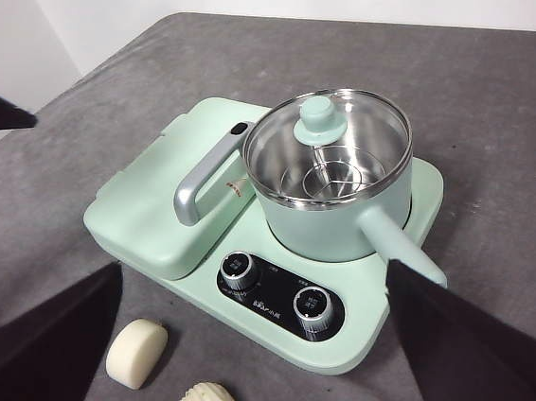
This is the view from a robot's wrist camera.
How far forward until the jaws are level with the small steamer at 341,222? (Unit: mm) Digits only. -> 222
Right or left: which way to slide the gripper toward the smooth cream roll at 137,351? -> left
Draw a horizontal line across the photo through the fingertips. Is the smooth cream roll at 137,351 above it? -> no
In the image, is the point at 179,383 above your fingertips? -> no
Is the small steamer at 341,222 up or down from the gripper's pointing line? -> down
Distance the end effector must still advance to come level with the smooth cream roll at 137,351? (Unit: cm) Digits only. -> 22.1
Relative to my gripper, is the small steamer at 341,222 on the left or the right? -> right
